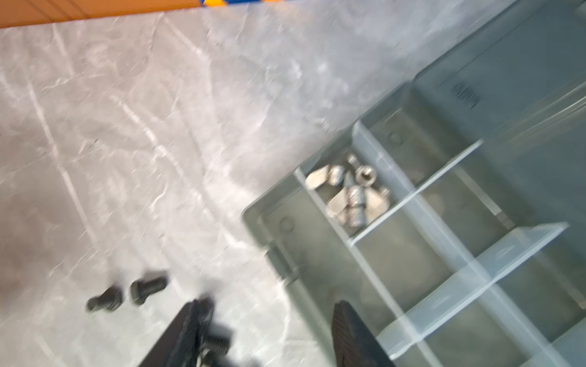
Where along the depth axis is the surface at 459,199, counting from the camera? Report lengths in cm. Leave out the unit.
27.3
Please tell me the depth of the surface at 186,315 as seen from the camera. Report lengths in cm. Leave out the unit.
8.5
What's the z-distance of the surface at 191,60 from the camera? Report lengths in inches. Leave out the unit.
13.6
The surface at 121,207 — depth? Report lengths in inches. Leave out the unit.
12.7
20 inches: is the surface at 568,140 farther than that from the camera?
No
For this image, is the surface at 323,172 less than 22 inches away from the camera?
Yes
